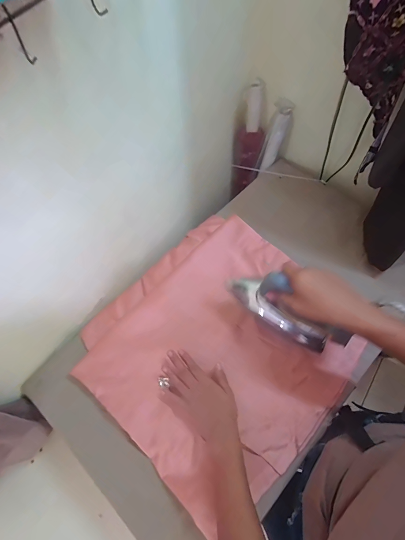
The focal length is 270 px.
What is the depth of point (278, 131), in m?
0.665
